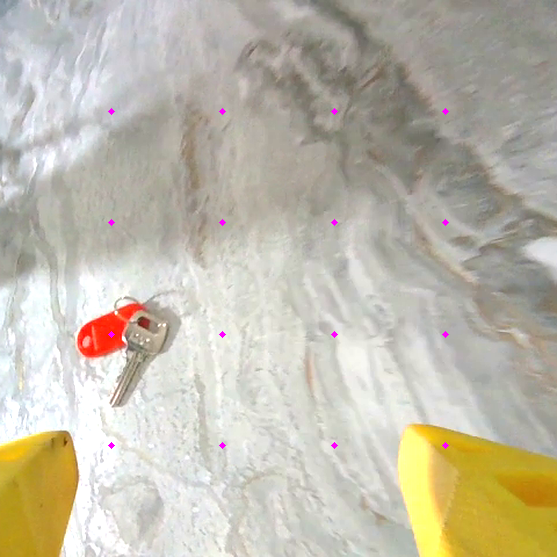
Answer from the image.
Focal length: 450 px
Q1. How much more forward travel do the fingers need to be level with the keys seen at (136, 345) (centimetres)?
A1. Along the gripper's pointing direction, the keys seen at (136, 345) lies ahead of the fingertips by 14.1 centimetres.

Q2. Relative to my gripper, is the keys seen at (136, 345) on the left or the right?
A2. From the hand's current position, the keys seen at (136, 345) is to the left.

